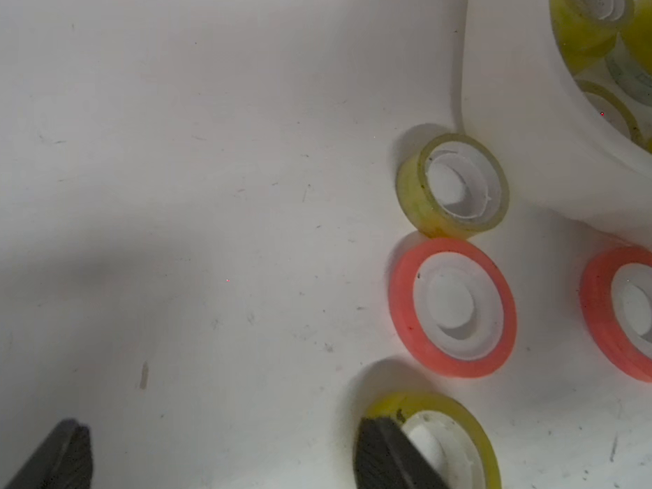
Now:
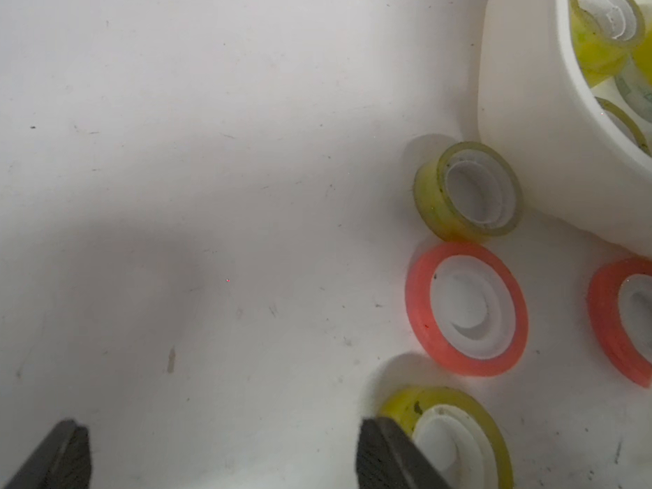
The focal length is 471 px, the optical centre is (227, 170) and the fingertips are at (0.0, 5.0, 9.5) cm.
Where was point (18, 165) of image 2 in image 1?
out of view
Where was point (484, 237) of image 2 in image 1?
[469, 233]
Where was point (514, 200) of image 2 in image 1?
[501, 193]
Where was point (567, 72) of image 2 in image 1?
[549, 60]
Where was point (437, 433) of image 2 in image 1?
[423, 439]
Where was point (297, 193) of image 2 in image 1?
[274, 195]
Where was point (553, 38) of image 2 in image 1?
[535, 23]
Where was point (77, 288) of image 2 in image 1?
[45, 305]
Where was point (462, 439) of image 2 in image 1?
[448, 445]
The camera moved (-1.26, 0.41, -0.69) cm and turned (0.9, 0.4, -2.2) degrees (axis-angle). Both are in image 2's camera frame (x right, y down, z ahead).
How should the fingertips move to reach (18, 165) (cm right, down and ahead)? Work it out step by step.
Match in image 1: out of view, so can't triangulate
Depth by eye ~ 18.5 cm
Right of the camera = (x - centre x) * depth / focal length = (18 - 227) * 18.5 / 471 = -8.2 cm
Down from the camera = (y - centre y) * depth / focal length = (165 - 170) * 18.5 / 471 = -0.2 cm
Offset = (right, down, depth) - fingertips = (-8.2, -0.2, 18.5) - (0.0, 5.0, 9.5) = (-8.2, -5.2, 9.0) cm
Between the fingers? no
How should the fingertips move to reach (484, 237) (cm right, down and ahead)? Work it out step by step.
Match in image 1: (469, 233)
Lens distortion: small
With the camera's turn undone = (469, 233) rotated by (-0.9, -0.4, 2.2) degrees = (463, 249)
Disparity in x = 463 - 484 = -21 px
Pixels from centre = 463 - 227 = 236 px
Depth = (focal length * move right - pixels from centre * move ahead) / disparity = (471 * (-1.26) - 236 * (-0.69)) / (-21) = (-593.46 - (-162.84)) / (-21) = -430.62 / (-21) = 20.5 cm
Right of the camera ~ 11.2 cm
Down from the camera ~ 2.7 cm
Offset = (right, down, depth) - fingertips = (11.2, 2.7, 20.5) - (0.0, 5.0, 9.5) = (11.2, -2.3, 11.0) cm
Between the fingers? no
